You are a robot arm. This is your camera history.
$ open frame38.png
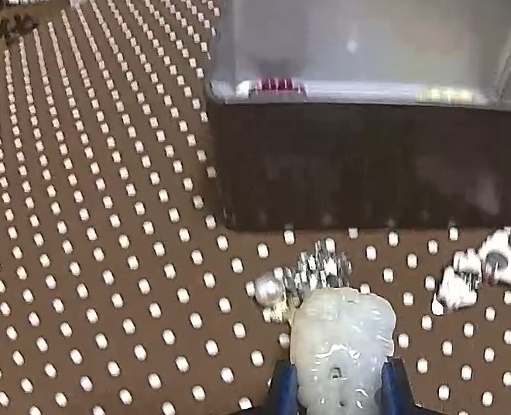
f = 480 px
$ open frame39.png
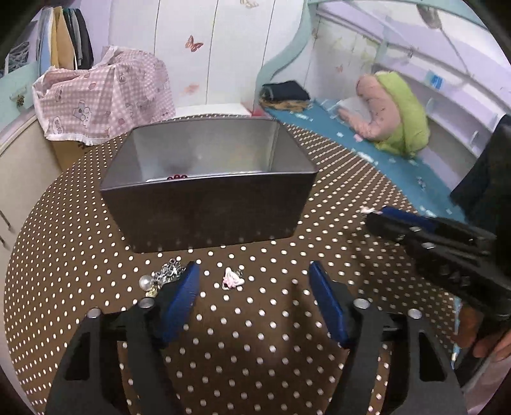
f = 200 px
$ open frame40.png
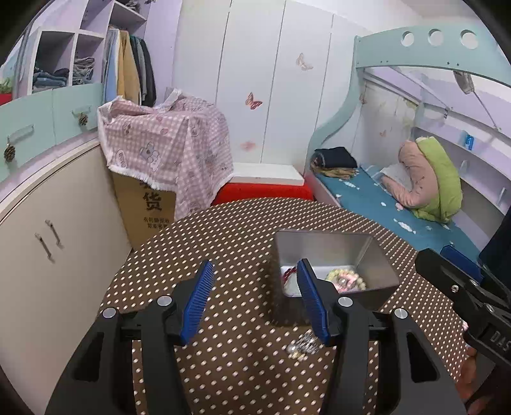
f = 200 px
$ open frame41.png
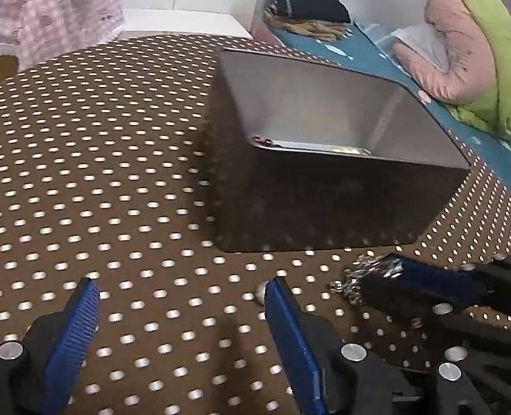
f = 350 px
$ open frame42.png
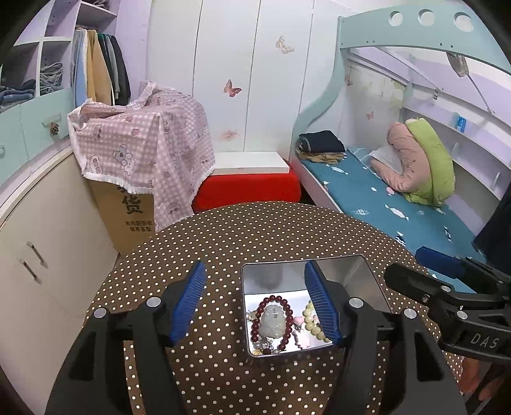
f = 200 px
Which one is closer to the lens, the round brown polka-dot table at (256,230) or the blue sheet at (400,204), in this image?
The round brown polka-dot table is nearer the lens.
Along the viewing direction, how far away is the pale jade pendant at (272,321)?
Around 20.3 centimetres.
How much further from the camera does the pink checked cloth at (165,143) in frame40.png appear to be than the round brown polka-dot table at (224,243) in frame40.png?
The pink checked cloth at (165,143) in frame40.png is farther by 39.5 centimetres.
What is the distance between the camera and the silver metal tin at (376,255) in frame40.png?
23.1 centimetres, roughly.
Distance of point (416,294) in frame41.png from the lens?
Estimated at 14.2 centimetres.
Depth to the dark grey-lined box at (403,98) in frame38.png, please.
The camera is 14.0 centimetres from the dark grey-lined box at (403,98) in frame38.png.
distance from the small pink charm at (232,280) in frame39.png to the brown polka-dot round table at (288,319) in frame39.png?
Close to 4.8 centimetres.
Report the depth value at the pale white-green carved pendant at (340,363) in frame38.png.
It's 12.4 centimetres away.
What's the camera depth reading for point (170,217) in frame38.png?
20.4 centimetres or so.
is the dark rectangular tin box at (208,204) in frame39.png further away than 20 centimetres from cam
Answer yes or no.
no
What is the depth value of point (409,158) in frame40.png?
Close to 113.6 centimetres.
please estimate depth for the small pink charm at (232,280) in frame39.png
Roughly 13.3 centimetres from the viewpoint.
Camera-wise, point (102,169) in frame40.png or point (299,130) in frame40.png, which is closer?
The nearer one is point (102,169) in frame40.png.
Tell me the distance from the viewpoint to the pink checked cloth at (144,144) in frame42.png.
61.4 centimetres or so.
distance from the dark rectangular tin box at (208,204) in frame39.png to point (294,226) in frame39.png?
Around 7.5 centimetres, point to point.
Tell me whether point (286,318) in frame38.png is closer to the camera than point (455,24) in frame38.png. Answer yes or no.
yes
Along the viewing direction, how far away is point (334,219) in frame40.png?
The depth is 39.7 centimetres.
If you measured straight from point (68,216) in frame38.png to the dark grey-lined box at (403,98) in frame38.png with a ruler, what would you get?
roughly 15.1 centimetres
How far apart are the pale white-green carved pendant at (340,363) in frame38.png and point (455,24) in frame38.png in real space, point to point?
17.7 centimetres or so.
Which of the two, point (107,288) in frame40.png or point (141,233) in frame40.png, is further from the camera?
Point (141,233) in frame40.png is farther.
